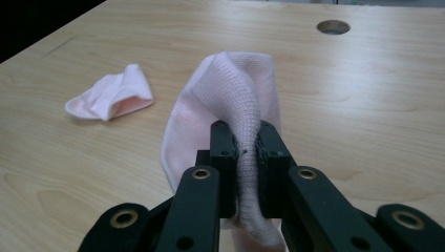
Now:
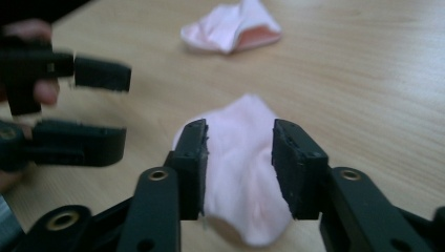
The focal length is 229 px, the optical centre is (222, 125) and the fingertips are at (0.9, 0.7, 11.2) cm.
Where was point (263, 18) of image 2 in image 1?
[139, 86]
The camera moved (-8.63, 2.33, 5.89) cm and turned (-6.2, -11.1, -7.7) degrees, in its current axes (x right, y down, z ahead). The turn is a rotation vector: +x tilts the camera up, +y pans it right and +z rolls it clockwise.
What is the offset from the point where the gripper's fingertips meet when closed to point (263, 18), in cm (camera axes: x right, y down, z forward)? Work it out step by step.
Same point in image 1: (139, 86)
Lens distortion: small
Without the rotation = (139, 86) rotated by (6.2, 11.1, 7.7) degrees = (192, 55)
Disparity in x = 192 - 263 = -71 px
Pixels from centre = 192 - 222 = -30 px
Depth = (focal length * move right - pixels from centre * move ahead) / disparity = (229 * (-8.63) - (-30) * 5.89) / (-71) = (-1976.27 - (-176.7)) / (-71) = -1799.57 / (-71) = 25.3 cm
Right of the camera ≈ 4.7 cm
Down from the camera ≈ -12.0 cm
Offset = (right, down, depth) - fingertips = (4.7, -12.0, 25.3) - (0.9, 0.7, 11.2) = (3.8, -12.7, 14.1) cm
Would the fingertips close on that exact spot? no
